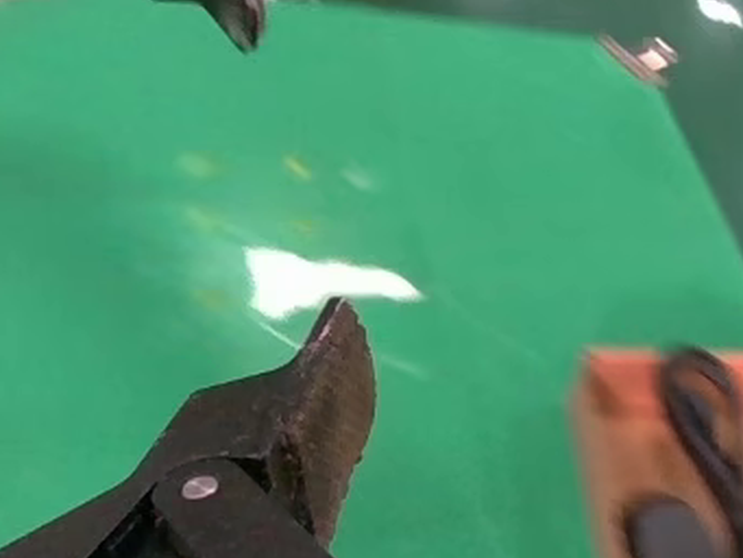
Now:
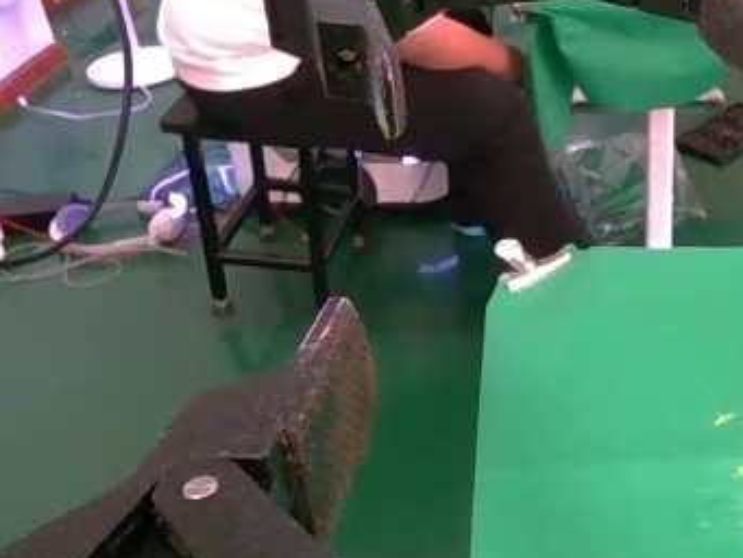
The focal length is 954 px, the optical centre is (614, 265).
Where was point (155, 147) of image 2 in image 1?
out of view
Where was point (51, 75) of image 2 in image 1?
out of view
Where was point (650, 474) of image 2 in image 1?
[90, 211]
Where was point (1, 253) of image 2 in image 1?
out of view
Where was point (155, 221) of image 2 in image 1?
out of view
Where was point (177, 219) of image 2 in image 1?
out of view
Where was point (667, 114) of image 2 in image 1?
out of view
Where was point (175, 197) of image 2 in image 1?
out of view
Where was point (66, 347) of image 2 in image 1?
out of view
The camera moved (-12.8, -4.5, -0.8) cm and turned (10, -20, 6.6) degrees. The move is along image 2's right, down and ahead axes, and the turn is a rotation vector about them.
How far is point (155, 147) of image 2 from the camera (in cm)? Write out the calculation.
Match in image 1: out of view, so can't triangulate
Estimated depth ≈ 239.5 cm
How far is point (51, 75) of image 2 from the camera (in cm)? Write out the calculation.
Match in image 1: out of view, so can't triangulate
Estimated depth ≈ 271.8 cm
